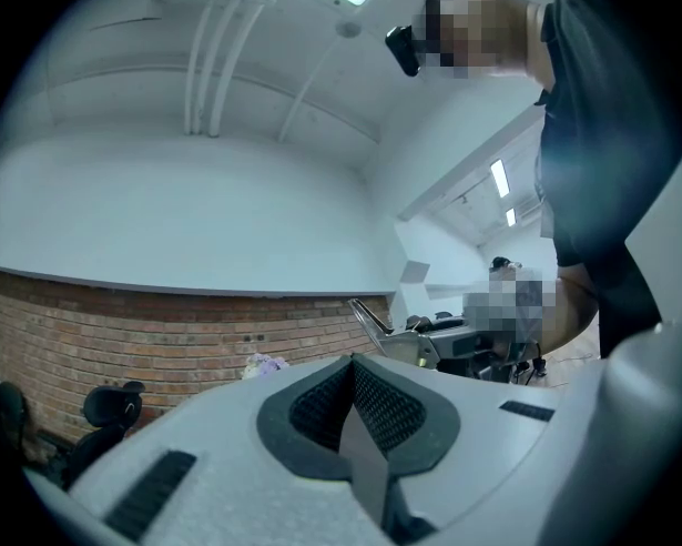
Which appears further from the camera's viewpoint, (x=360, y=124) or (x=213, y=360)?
(x=360, y=124)

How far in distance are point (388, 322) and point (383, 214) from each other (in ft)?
3.323

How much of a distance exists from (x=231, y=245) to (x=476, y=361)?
1035 mm

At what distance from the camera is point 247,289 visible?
77.7cm

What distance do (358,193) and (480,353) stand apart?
188.2cm

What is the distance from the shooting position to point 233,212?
2.919 ft

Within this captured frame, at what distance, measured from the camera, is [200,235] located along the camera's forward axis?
730 mm

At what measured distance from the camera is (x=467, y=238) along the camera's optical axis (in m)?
4.129

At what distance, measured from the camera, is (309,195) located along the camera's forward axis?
1.319m

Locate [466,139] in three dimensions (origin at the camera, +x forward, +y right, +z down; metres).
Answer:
(0.937, 1.004, -1.081)

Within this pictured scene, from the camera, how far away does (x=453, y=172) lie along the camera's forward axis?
111.6 cm

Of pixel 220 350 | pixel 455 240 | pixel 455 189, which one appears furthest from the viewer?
pixel 455 240

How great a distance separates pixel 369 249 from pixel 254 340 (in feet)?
3.632

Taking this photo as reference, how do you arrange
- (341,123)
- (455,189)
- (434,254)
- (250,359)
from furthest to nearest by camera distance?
(455,189) → (434,254) → (341,123) → (250,359)

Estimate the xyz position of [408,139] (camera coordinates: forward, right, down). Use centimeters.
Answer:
(138.4, 69.1, -138.2)

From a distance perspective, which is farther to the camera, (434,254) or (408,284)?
(434,254)

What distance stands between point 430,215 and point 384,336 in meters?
3.374

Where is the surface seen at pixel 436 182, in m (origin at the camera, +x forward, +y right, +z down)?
(1.215, 0.813, -0.776)

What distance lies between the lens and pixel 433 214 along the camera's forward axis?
118.05 inches

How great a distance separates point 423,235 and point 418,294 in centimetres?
112.8

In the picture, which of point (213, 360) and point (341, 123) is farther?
point (341, 123)

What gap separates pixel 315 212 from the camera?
49.94 inches

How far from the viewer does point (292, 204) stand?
1.172m
